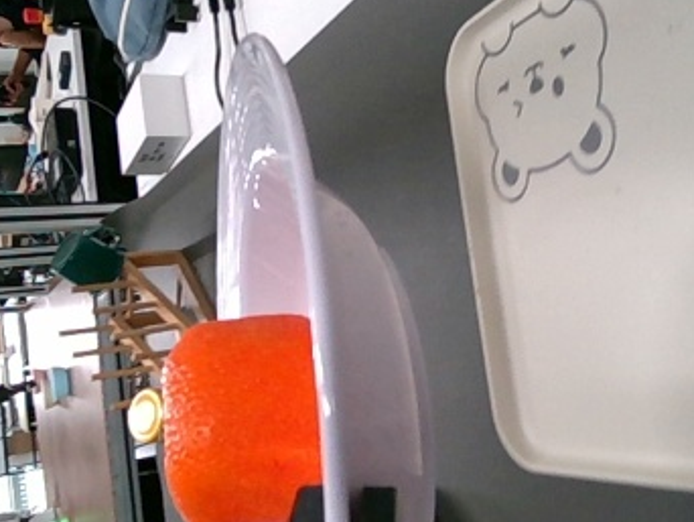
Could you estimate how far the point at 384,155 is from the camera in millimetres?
595

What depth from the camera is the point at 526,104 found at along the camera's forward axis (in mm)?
439

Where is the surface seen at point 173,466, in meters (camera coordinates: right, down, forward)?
(-0.047, 0.056, 0.217)

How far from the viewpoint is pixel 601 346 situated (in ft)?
1.302

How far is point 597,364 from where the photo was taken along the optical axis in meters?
0.401

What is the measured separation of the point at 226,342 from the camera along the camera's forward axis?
22.3 centimetres

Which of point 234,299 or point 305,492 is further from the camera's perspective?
point 234,299

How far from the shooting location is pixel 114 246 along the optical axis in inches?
43.65

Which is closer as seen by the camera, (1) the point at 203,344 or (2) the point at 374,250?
(2) the point at 374,250

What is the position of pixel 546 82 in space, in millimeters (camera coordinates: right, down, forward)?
(109, -97, 422)

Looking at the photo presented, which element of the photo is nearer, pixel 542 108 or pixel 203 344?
pixel 203 344

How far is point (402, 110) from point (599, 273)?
223mm

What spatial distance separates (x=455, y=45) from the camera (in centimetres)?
48.4

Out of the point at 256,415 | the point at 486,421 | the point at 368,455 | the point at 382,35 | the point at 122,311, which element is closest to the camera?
the point at 368,455

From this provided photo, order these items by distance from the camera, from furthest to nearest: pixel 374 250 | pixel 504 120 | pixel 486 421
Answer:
pixel 486 421 → pixel 504 120 → pixel 374 250

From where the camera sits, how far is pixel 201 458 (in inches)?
8.19

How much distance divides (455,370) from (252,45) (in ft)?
1.161

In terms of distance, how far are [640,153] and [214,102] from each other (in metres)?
0.744

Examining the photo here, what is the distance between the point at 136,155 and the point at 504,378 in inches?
32.92

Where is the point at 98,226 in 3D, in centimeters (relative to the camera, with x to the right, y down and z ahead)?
(-43.8, -6.1, 140.9)

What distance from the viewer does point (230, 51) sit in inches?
36.42

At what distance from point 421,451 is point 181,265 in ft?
3.319

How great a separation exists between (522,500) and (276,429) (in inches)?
12.10
